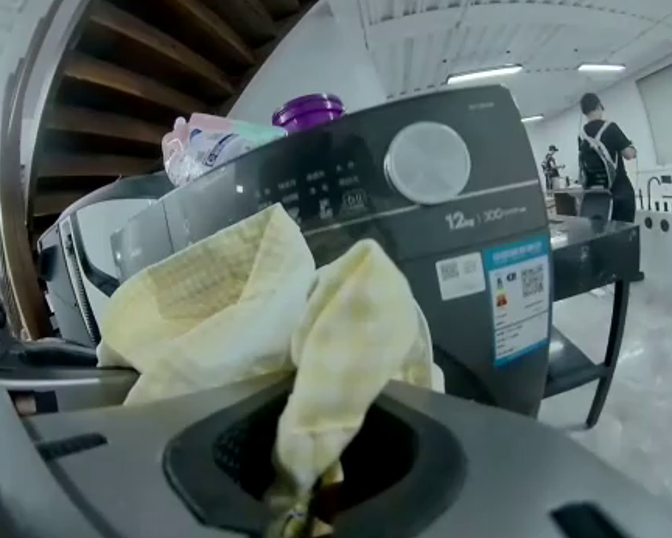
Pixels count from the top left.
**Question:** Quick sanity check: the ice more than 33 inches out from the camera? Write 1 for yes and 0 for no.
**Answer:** I don't see the ice anywhere in the frame.

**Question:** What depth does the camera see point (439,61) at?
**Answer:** 94.4 inches.

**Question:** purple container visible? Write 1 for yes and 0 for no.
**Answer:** 1

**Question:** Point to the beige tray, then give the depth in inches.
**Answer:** There isn't a beige tray in this view.

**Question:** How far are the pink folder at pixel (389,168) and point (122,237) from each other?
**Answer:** I can't answer that: there isn't a pink folder in the photo.

